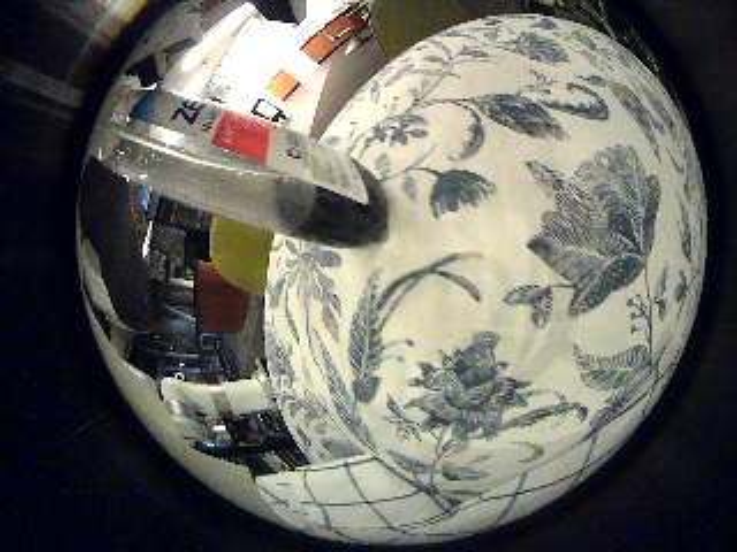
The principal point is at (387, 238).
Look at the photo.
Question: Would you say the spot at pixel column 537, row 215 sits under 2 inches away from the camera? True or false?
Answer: false

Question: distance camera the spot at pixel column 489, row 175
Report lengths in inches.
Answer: roughly 3.6 inches

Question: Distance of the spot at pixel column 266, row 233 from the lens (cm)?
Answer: roughly 60.3 centimeters

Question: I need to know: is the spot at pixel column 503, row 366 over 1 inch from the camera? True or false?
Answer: true

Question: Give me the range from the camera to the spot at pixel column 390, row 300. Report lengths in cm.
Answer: roughly 10.9 centimeters

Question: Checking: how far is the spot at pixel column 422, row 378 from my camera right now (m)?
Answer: roughly 0.085 meters

